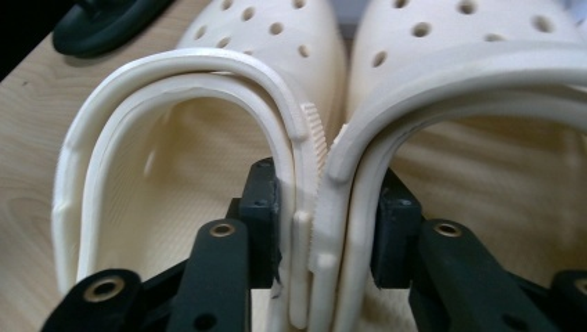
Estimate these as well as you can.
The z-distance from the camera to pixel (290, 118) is 8.4 cm.
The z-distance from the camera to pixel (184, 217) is 18.7 cm.
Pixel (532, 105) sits 6.2 cm from the camera.
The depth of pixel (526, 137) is 15.2 cm.
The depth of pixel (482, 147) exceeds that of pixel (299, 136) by 7.2 cm.
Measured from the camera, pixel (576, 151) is 13.1 cm away.
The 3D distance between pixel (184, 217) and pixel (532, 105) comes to 17.7 cm.
